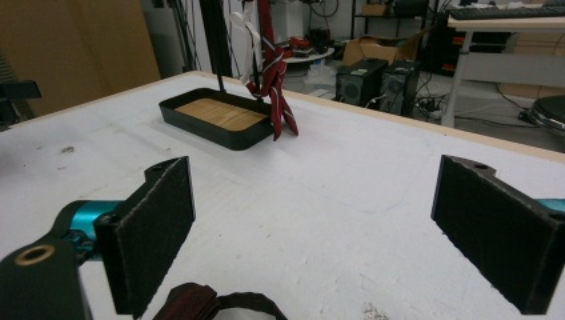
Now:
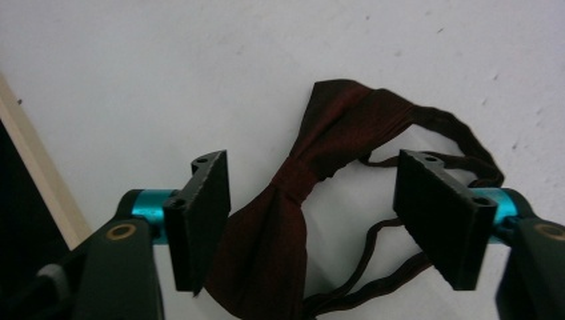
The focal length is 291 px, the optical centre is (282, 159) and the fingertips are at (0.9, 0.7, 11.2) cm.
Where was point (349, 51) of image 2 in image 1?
[203, 261]
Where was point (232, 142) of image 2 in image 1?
out of view
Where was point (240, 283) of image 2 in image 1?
out of view
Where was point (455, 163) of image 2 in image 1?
out of view
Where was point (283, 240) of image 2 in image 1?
out of view
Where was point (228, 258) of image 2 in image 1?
out of view
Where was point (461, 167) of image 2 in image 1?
out of view
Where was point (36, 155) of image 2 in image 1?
out of view
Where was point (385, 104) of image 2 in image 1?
[200, 296]
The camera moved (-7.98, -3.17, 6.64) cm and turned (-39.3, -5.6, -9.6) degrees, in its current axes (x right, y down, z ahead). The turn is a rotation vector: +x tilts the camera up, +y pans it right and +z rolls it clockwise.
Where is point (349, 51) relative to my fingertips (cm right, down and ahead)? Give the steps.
Same point in image 1: (203, 261)
Lens distortion: small
Corrected for the turn = (203, 261) rotated by (39.3, 5.6, 9.6) degrees = (234, 41)
Shift in x = 234 - 349 = -115 px
Pixels from centre = 234 - 282 = -48 px
Depth = (focal length · move right - pixels from centre · move ahead) / shift = (291 · (-7.98) - (-48) · 6.64) / (-115) = (-2322.18 - (-318.72)) / (-115) = -2003.46 / (-115) = 17.4 cm
Right of the camera = (x - centre x) · depth / focal length = (349 - 282) · 17.4 / 291 = 4.0 cm
Down from the camera = (y - centre y) · depth / focal length = (51 - 159) · 17.4 / 291 = -6.5 cm
From the fingertips = (right, down, depth) - fingertips = (4.0, -6.5, 17.4) - (0.9, 0.7, 11.2) = (3.1, -7.2, 6.2) cm
Between the fingers? no
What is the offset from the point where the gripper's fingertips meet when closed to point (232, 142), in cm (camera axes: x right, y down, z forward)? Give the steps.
Same point in image 1: out of view, so can't triangulate
Depth ≈ 15.8 cm
Right of the camera = (x - centre x) · depth / focal length = (232 - 282) · 15.8 / 291 = -2.7 cm
Down from the camera = (y - centre y) · depth / focal length = (142 - 159) · 15.8 / 291 = -0.9 cm
From the fingertips = (right, down, depth) - fingertips = (-2.7, -0.9, 15.8) - (0.9, 0.7, 11.2) = (-3.6, -1.6, 4.6) cm
Between the fingers? no
